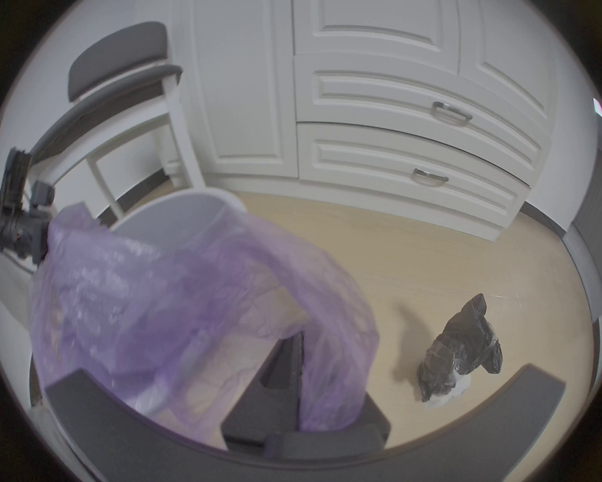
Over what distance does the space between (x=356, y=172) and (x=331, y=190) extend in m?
0.106

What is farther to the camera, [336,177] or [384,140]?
[336,177]

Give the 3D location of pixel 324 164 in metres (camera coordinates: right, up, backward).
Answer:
(0.074, 0.234, -0.464)

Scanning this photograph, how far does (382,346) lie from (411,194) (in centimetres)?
42.6

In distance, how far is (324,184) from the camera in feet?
1.699

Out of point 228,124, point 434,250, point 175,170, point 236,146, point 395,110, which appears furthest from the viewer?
point 175,170

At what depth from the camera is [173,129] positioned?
218 mm

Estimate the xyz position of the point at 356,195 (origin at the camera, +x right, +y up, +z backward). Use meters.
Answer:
(0.183, 0.152, -0.508)

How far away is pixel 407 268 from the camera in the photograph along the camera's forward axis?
35.9 cm

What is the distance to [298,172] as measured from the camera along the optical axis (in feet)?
1.674

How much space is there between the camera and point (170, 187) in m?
0.787

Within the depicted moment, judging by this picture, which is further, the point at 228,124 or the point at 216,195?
the point at 228,124

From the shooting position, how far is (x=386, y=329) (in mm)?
265

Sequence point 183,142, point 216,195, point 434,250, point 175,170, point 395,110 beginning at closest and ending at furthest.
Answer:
point 216,195
point 183,142
point 395,110
point 434,250
point 175,170

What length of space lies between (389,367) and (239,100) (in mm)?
750

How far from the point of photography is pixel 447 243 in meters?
0.411

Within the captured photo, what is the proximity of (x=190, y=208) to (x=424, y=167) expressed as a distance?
1.764 feet

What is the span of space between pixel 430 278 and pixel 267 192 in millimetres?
609

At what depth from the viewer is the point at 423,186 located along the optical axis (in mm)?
395

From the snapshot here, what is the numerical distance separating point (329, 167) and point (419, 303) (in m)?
0.433

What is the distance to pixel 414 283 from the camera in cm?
33.0

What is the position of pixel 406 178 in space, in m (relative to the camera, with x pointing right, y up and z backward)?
(0.307, 0.183, -0.402)
